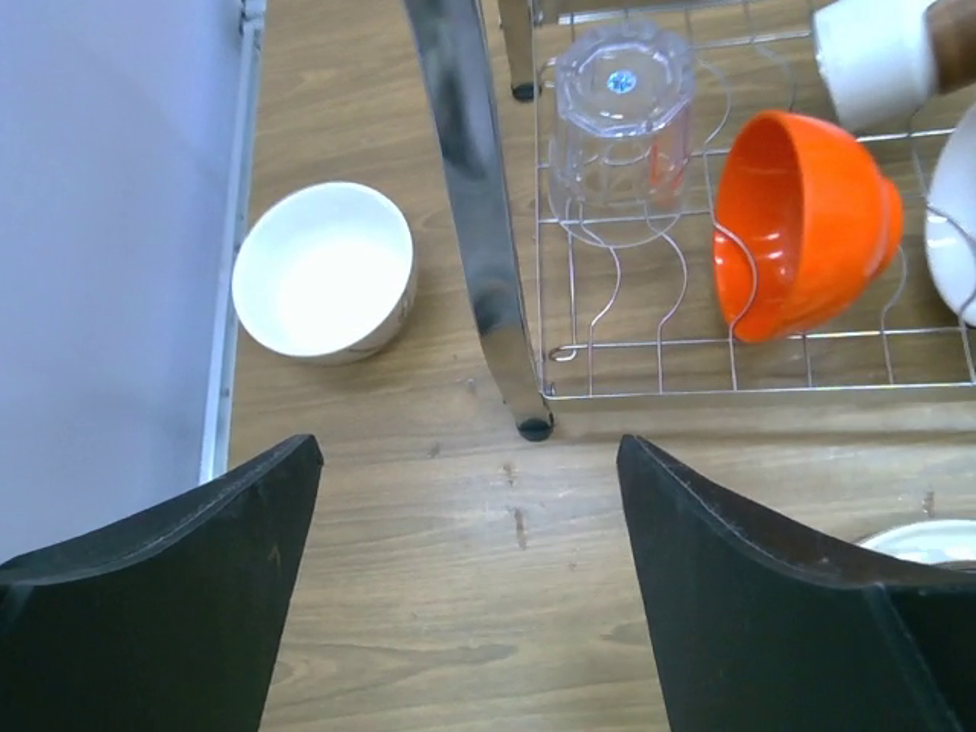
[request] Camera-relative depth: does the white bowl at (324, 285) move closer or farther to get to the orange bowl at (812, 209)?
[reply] closer
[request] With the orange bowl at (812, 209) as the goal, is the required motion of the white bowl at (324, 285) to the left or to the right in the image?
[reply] right
